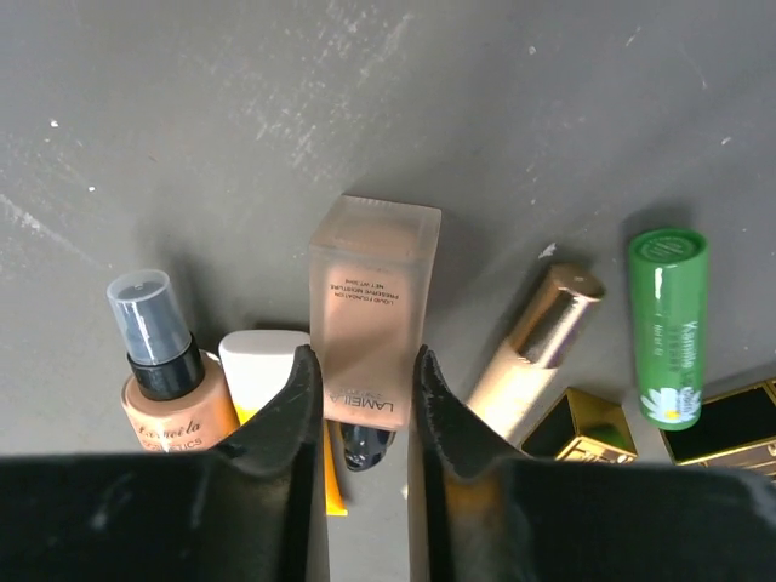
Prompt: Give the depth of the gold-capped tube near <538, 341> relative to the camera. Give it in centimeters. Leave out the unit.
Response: 14.5

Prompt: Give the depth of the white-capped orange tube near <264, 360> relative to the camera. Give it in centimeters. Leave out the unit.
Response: 16.5

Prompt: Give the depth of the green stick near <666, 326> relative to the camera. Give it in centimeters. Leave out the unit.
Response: 13.6

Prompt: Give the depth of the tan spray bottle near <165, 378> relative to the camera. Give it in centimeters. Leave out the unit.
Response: 16.3

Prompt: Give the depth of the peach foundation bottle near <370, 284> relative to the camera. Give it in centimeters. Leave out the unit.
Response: 12.2

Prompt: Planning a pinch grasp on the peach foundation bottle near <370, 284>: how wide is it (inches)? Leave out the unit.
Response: 1.2

